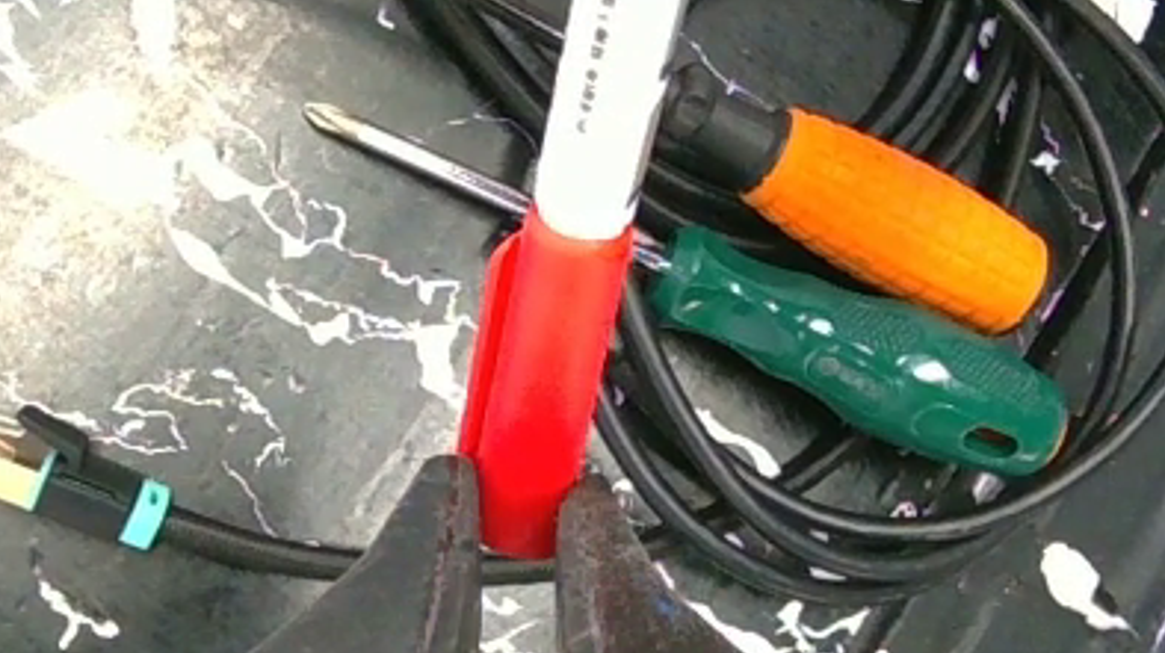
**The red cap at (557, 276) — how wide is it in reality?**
0.6 inches

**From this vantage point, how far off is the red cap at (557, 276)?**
5.0 inches

